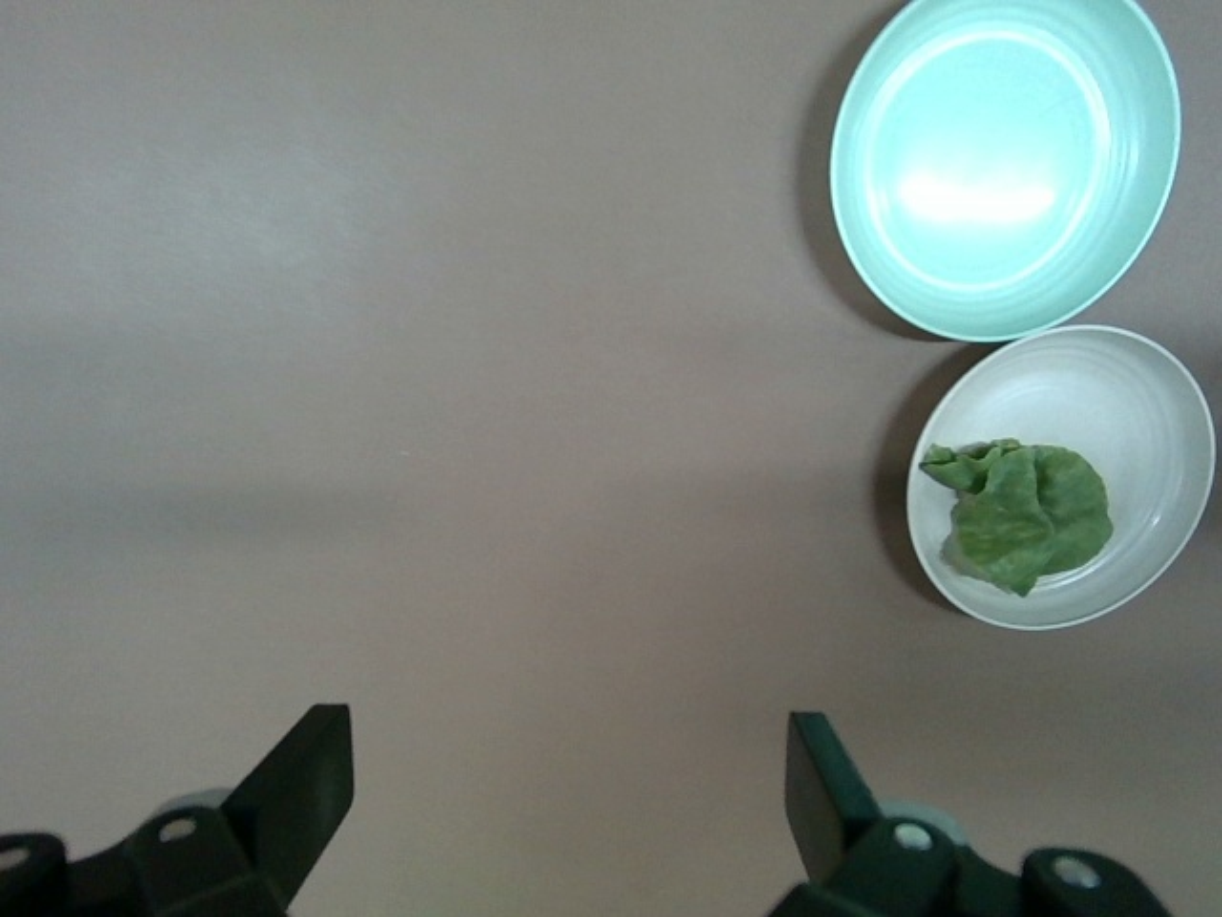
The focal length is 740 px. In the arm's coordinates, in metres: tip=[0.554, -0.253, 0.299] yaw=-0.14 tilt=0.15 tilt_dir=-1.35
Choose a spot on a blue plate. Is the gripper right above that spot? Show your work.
Blue plate: at (1007, 138)
Where the gripper would land: (574, 456)
Error right in the picture ≈ 0.256 m
Error up in the picture ≈ 0.183 m
Picture right, in the arm's axes = (cos(yaw), sin(yaw)) = (cos(-0.14), sin(-0.14)) = (0.990, -0.140)
Picture up, in the arm's axes = (-sin(yaw), cos(yaw)) = (0.140, 0.990)
Move = error right × picture right + error up × picture up = 0.256 × (0.990, -0.140) + 0.183 × (0.140, 0.990) = (0.279, 0.145) m
Target = tip + move = (0.554, -0.253) + (0.279, 0.145) = (0.833, -0.108) m
Distance to move = √(0.279² + 0.145²) = 0.314 m
Lined up (within 0.02 m)? 0.314 ≥ 0.02, so no
